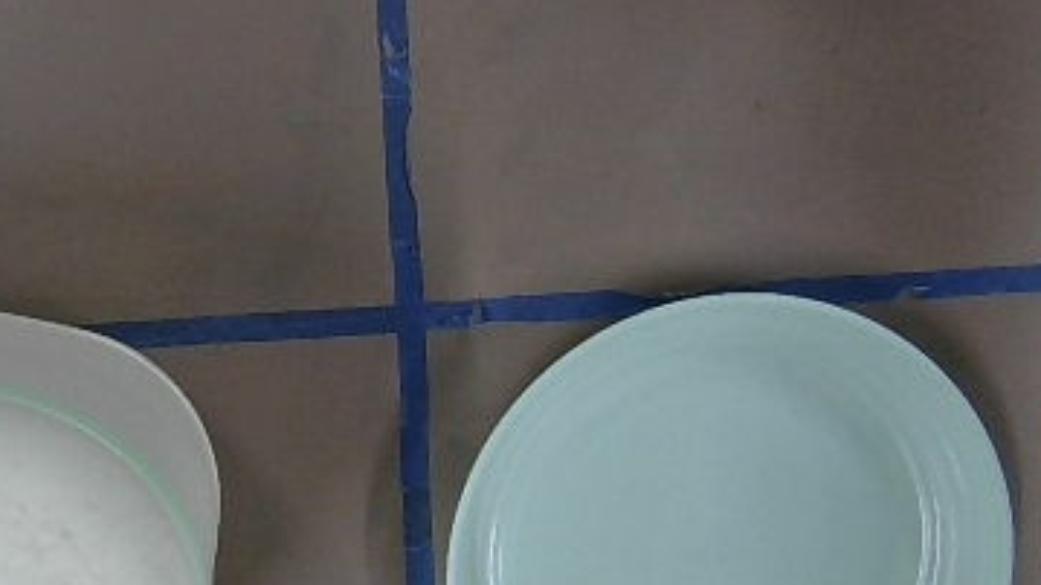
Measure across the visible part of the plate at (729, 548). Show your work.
True size: about 20.2 cm
Edge pixels: (450, 567), (1010, 567)
Size in the image = 1010 - 450 = 560 px
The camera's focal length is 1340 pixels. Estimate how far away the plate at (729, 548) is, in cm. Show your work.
Distance from the camera = focal length * true size / size in the image = 1340 * 20.2 / 560 = 48.3 cm
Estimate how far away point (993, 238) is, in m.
0.475
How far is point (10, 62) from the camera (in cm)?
45.5
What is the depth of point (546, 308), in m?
0.475
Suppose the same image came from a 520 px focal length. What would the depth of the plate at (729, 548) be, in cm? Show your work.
Distance from the camera = focal length * true size / size in the image = 520 * 20.2 / 560 = 18.8 cm
